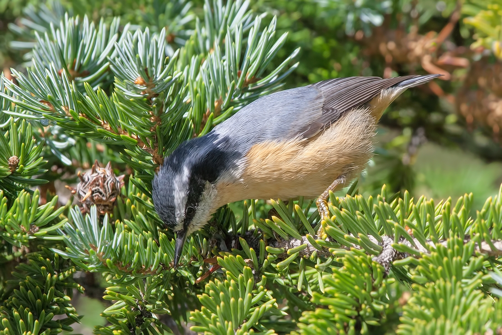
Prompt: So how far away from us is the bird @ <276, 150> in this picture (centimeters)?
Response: 22.2 cm

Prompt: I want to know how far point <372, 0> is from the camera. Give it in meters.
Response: 0.225 m

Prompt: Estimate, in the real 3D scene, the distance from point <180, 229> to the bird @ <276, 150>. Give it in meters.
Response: 0.058 m

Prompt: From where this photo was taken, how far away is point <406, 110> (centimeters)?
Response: 27.0 cm

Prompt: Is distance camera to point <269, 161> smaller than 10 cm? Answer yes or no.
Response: No

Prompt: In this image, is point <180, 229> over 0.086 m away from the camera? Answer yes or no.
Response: Yes

